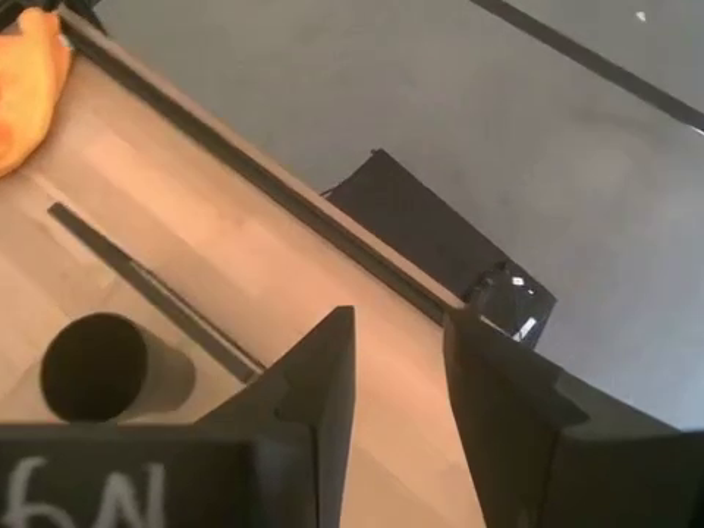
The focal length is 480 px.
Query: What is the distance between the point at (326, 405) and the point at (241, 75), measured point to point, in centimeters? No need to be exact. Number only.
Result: 180
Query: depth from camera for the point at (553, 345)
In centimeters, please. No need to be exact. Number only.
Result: 138
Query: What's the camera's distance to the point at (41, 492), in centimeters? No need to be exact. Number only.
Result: 4
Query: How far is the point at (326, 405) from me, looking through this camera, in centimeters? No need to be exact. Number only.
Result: 7
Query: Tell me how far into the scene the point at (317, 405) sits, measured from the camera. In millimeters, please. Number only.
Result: 66
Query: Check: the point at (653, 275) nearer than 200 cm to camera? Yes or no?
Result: yes
